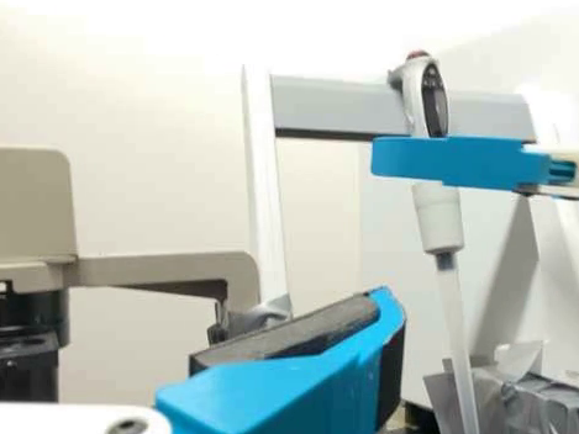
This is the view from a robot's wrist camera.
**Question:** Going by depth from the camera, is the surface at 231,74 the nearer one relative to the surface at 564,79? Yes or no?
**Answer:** No

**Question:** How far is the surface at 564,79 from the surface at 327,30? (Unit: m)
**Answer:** 0.749

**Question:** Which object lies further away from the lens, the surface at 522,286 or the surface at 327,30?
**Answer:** surface at 327,30

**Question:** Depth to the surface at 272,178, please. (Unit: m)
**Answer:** 0.395

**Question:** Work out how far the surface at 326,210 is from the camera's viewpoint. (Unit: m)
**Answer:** 1.163

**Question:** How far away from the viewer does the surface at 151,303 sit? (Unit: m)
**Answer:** 1.053

